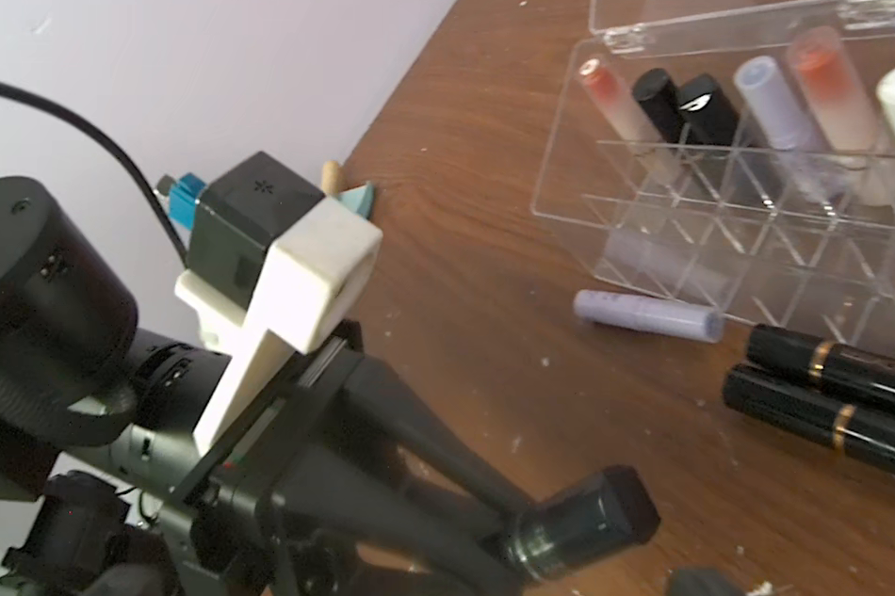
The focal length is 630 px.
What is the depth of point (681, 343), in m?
0.34
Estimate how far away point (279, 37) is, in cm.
76.8
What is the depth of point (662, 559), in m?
0.29
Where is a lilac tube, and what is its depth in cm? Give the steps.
Location: (647, 315)
Endpoints: (573, 302), (723, 327)
Size in pixels = sqrt((723 - 573)^2 + (327 - 302)^2) = 152 px
Real size ≈ 8.2 cm
Distance = focal length * real size / size in pixels = 630 * 8.2 / 152 = 34.0 cm
